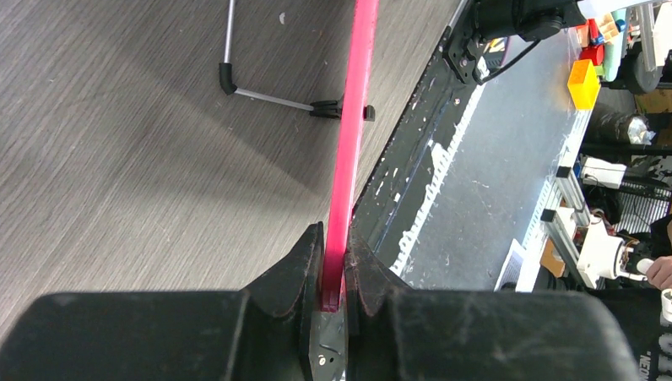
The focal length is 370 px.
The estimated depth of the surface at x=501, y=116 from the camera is 63.3 cm.
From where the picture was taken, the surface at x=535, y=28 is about 45.5 cm away.
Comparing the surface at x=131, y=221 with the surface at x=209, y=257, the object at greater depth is the surface at x=209, y=257.
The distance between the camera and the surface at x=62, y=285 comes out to 25.6 cm.
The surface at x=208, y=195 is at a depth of 31.6 cm.
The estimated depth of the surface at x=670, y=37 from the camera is 118.2 cm.
